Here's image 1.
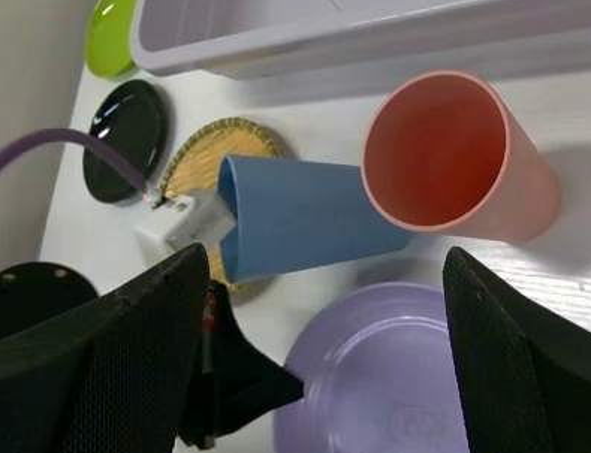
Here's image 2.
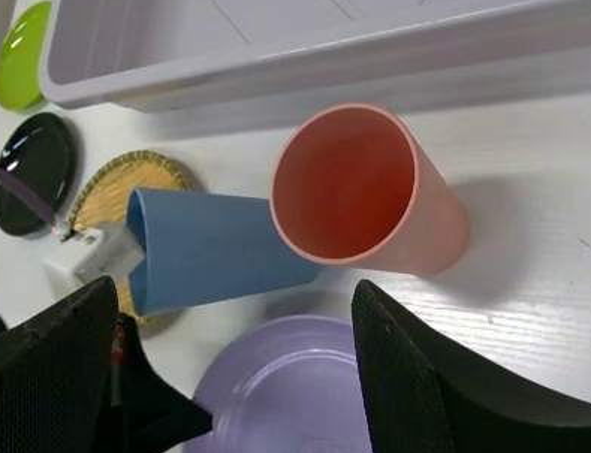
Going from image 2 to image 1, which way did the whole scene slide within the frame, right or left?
right

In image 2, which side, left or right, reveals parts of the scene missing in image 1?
right

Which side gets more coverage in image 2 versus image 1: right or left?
right

